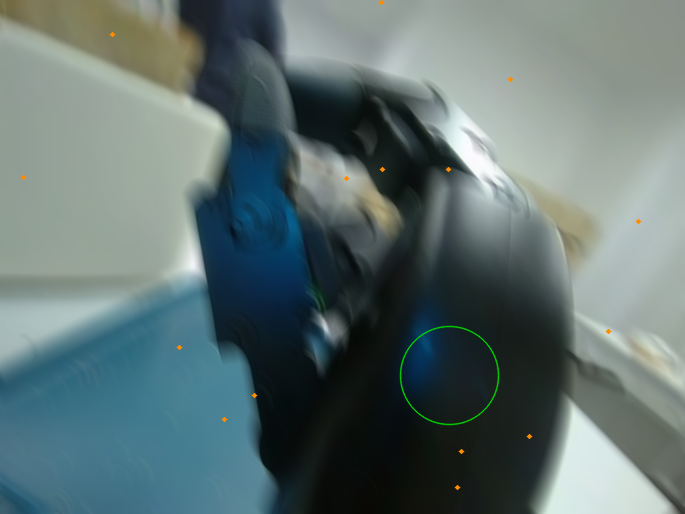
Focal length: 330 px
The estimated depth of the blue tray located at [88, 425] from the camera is 0.17 metres.
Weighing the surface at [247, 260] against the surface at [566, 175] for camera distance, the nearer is the surface at [247, 260].
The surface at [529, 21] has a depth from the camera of 2.98 metres.
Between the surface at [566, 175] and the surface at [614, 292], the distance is 1.24 metres.
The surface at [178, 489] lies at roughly 0.16 metres from the camera.
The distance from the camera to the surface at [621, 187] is 3.16 metres.
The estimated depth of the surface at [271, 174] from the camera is 0.07 metres.
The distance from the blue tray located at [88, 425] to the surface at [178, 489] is 0.06 metres.
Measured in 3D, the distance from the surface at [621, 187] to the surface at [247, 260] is 4.11 metres.
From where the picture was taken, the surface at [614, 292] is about 3.33 metres away.
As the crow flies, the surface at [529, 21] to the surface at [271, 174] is 3.95 metres.
